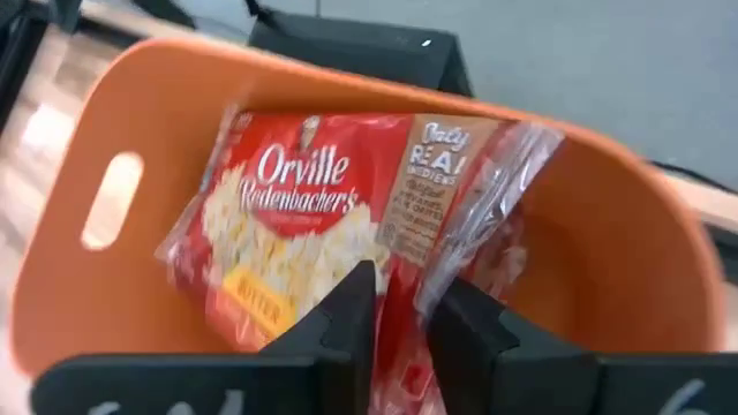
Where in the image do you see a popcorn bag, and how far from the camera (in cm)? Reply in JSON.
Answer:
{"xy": [293, 219], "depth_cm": 15.4}

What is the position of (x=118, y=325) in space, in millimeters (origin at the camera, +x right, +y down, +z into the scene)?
(-154, 72, 231)

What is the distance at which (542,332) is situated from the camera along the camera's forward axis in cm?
6.4

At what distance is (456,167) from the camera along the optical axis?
4.20 inches

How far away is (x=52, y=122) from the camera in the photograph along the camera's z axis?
42.7cm

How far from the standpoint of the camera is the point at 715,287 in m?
0.091

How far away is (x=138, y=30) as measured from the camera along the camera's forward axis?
1.208ft

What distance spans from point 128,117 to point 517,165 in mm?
213

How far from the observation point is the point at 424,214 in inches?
4.29

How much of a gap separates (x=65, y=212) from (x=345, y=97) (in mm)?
175

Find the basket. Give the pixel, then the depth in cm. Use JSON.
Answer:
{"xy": [104, 150], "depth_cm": 21.1}

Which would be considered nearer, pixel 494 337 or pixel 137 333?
pixel 494 337

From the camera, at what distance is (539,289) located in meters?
0.190

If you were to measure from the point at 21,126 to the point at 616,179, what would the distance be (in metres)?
0.607

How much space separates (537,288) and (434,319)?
0.121 metres

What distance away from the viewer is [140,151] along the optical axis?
0.225 metres

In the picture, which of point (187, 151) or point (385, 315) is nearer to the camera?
point (385, 315)

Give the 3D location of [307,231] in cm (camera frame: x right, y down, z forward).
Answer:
(-2.3, 0.9, 14.9)

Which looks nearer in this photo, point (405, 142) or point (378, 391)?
point (378, 391)
